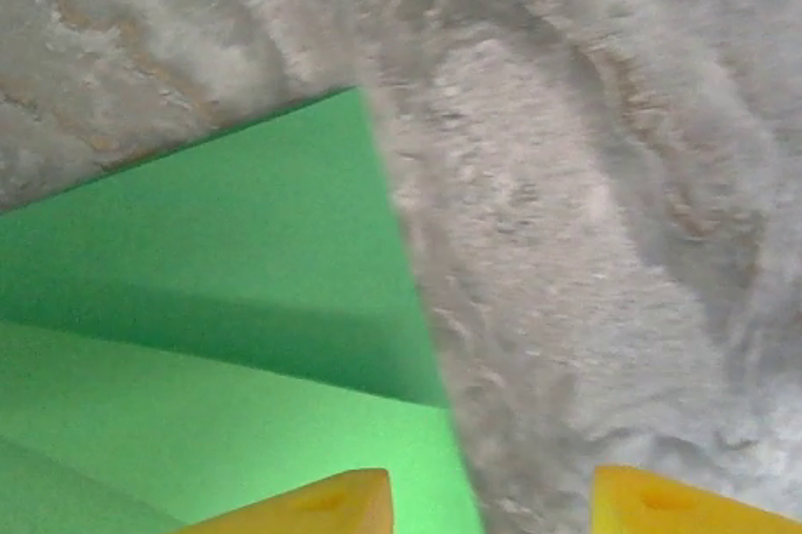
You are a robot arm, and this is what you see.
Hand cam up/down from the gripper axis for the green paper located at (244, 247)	Up.
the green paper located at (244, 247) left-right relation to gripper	Left.
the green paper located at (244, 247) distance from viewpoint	127mm.
